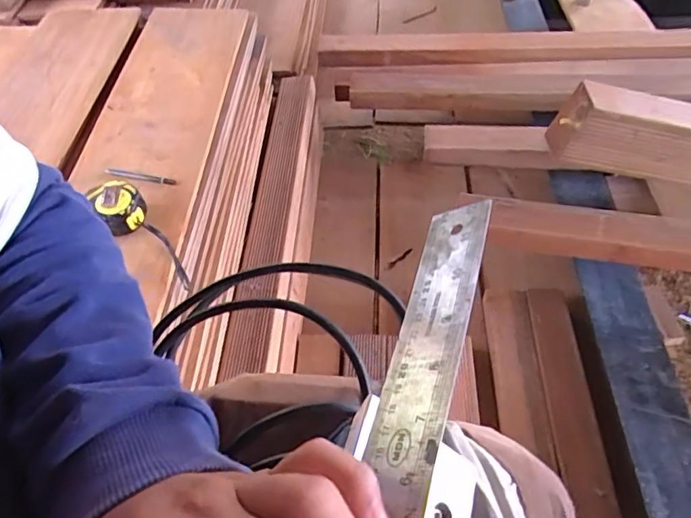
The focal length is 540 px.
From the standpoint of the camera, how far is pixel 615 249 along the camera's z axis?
0.798 metres

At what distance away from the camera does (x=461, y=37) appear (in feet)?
4.145

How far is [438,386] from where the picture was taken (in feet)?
0.734

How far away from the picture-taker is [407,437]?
0.701 feet

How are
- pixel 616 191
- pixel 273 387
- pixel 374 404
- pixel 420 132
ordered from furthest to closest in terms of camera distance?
pixel 420 132 > pixel 616 191 > pixel 273 387 > pixel 374 404

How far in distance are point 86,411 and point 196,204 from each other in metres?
0.573

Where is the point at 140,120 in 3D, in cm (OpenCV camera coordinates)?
(-32.8, -22.1, 86.1)

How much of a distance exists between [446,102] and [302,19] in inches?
28.08

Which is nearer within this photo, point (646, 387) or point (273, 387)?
point (273, 387)

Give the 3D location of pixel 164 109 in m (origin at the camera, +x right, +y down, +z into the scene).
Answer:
(-0.295, -0.243, 0.878)

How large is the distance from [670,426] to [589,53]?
0.844 metres

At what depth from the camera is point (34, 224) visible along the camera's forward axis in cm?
32.1

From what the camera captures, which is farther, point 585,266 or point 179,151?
point 585,266

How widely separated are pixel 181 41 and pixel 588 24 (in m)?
1.033

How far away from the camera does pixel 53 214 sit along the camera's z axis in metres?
0.328

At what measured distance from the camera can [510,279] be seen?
0.969 metres

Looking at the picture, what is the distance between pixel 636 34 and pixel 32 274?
1361mm

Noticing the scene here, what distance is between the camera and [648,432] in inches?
29.35

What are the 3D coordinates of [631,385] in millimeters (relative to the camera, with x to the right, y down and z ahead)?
(417, 185, 784)

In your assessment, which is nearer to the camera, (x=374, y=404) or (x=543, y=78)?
(x=374, y=404)

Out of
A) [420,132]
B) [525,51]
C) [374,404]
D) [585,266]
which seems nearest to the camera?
[374,404]

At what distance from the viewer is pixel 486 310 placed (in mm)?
959

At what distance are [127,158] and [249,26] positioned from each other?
0.431m
